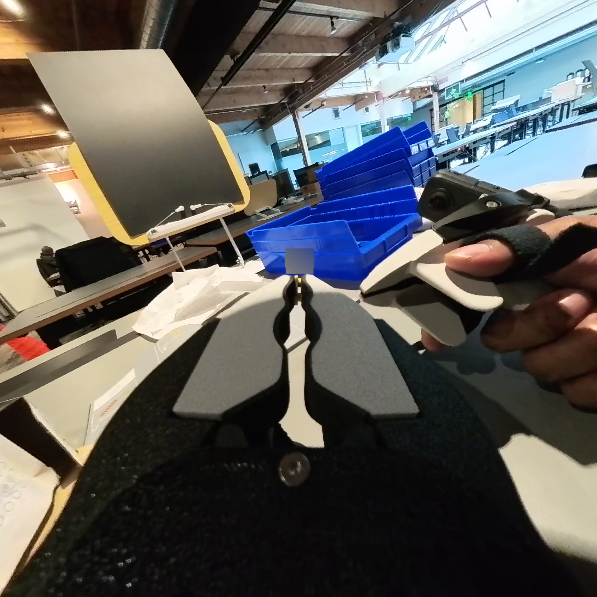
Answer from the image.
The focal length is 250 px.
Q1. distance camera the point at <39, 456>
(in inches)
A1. 7.9 in

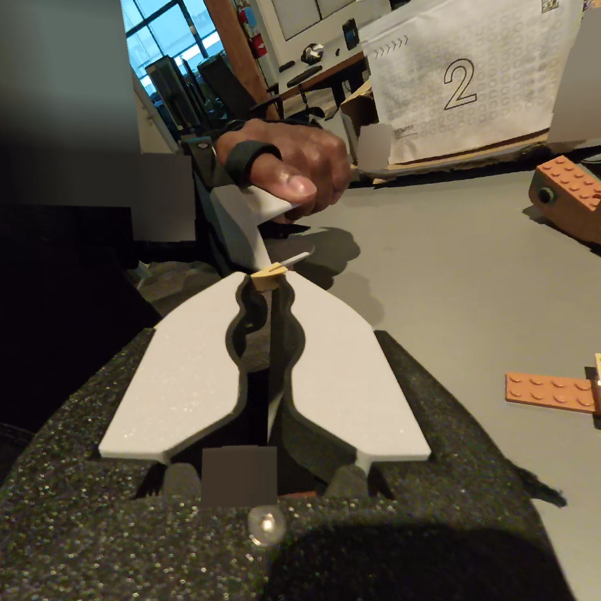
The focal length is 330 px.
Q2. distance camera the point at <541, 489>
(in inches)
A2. 5.7 in

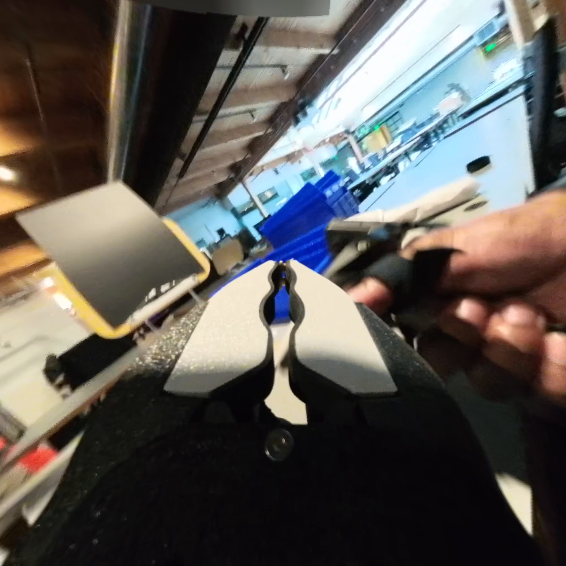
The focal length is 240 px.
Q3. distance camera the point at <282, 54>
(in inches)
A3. 166.2 in

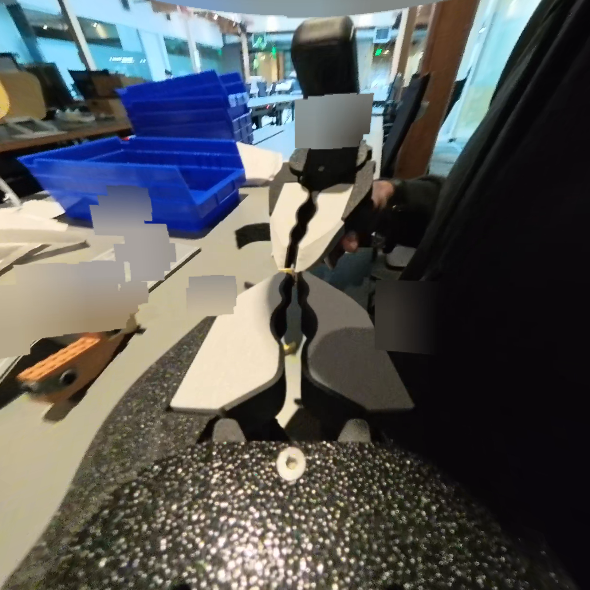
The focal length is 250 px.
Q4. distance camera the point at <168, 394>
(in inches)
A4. 2.6 in

